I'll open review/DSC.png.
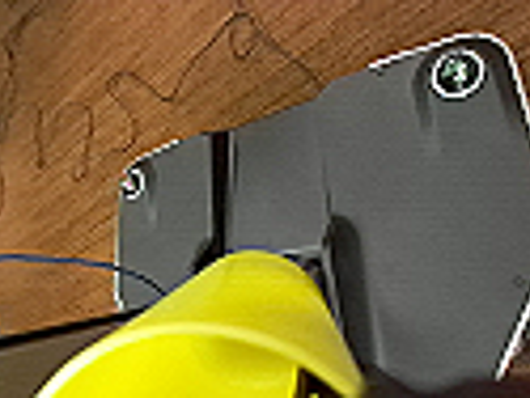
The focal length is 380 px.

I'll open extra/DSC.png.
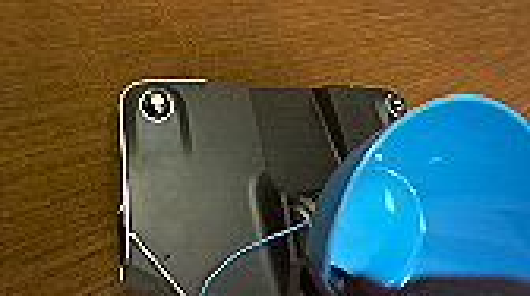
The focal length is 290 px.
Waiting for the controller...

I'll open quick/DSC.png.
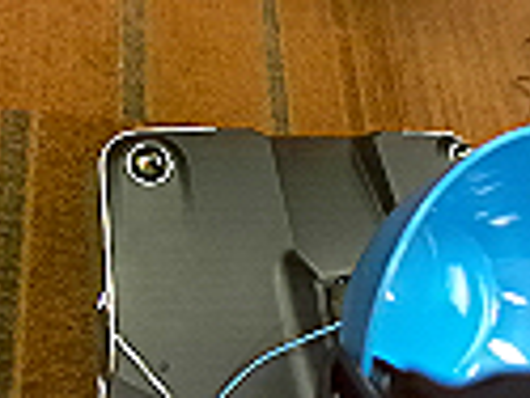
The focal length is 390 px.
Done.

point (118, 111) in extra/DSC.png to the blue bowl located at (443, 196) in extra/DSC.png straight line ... 0.585 m.
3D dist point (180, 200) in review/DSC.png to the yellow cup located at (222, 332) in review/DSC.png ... 0.571 m.
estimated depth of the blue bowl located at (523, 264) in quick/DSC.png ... 0.179 m.
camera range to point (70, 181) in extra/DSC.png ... 0.545 m.
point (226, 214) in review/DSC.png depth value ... 0.628 m.
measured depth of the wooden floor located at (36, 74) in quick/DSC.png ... 0.741 m.
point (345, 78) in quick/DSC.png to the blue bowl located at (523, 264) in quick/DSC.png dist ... 0.947 m.
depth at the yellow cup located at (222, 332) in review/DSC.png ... 0.091 m.
